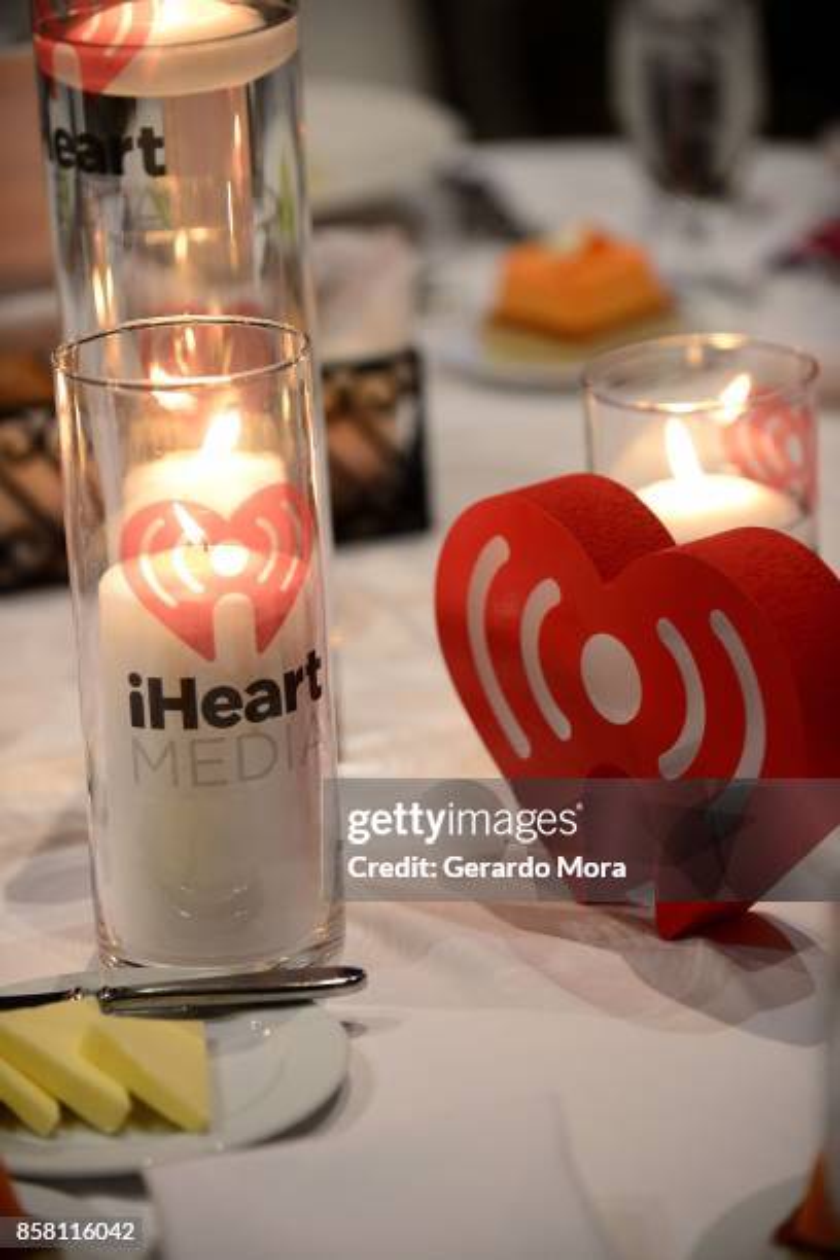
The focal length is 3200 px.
larger by longest dimension, the pat of butter at <155, 1065> vs the clear glass candle holder at <202, 645> - the clear glass candle holder
object length the orange dessert square - 3.7 in
camera depth of the pat of butter at <155, 1065> - 42.0 in
